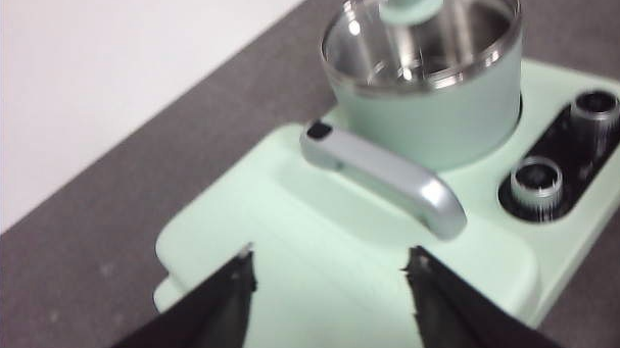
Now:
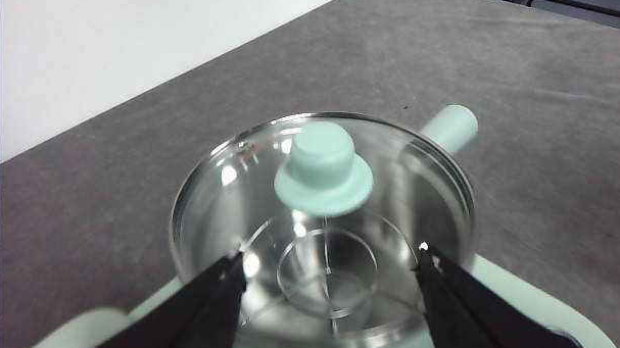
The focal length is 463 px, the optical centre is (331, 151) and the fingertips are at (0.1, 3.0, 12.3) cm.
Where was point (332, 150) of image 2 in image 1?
out of view
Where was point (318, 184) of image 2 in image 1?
[406, 2]
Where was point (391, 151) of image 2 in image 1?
out of view
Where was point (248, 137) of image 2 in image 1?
[361, 1]
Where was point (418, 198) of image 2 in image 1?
[477, 21]
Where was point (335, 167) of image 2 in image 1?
out of view
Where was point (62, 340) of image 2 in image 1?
[272, 146]
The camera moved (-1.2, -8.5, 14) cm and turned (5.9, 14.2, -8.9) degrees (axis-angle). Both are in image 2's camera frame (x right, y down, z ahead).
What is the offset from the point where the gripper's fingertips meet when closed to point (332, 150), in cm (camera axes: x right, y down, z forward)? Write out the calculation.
Same point in image 1: out of view, so can't triangulate
Estimated depth ≈ 21.6 cm
Right of the camera = (x - centre x) * depth / focal length = (332 - 331) * 21.6 / 463 = 0.0 cm
Down from the camera = (y - centre y) * depth / focal length = (150 - 151) * 21.6 / 463 = 0.0 cm
Offset = (right, down, depth) - fingertips = (0.0, 0.0, 21.6) - (0.1, 3.0, 12.3) = (-0.1, -3.0, 9.3) cm
Between the fingers? no
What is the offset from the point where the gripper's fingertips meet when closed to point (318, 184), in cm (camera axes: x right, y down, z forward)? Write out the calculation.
Same point in image 1: (406, 2)
Lens distortion: small
Without the rotation = (406, 2) rotated by (-5.9, -14.2, 8.9) degrees = (308, 59)
Disparity in y = 59 - 184 = -125 px
Pixels from centre = 59 - 151 = -92 px
Depth = (focal length * move down - pixels from centre * move ahead) / disparity = (463 * (-8.5) - (-92) * 14) / (-125) = (-3935.5 - (-1288)) / (-125) = -2647.5 / (-125) = 21.2 cm
Right of the camera = (x - centre x) * depth / focal length = (318 - 331) * 21.2 / 463 = -0.6 cm
Down from the camera = (y - centre y) * depth / focal length = (184 - 151) * 21.2 / 463 = 1.5 cm
Offset = (right, down, depth) - fingertips = (-0.6, 1.5, 21.2) - (0.1, 3.0, 12.3) = (-0.7, -1.5, 8.9) cm
Between the fingers? no
